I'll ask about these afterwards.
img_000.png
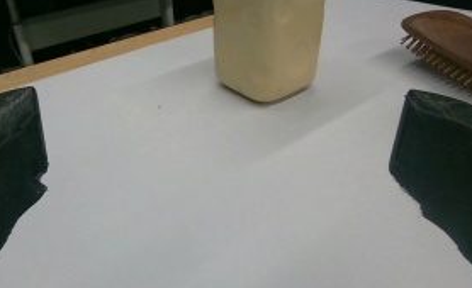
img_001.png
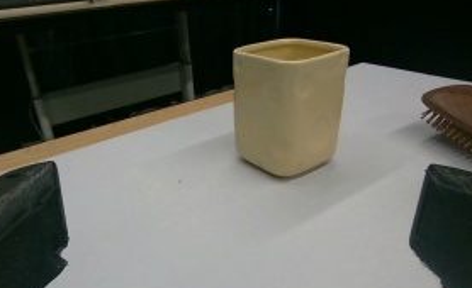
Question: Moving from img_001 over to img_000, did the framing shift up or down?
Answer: down

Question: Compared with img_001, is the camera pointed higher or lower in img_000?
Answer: lower

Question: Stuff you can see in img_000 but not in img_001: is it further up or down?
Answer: down

